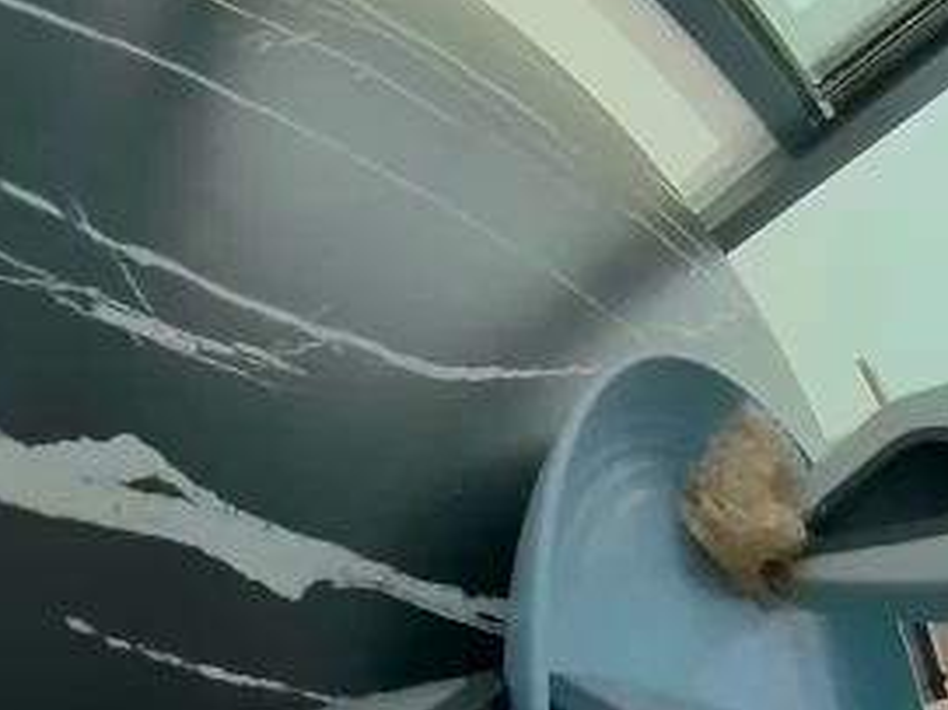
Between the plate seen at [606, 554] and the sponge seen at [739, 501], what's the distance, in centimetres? 6.3
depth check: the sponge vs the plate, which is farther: sponge
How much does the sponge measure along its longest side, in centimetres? 6.8
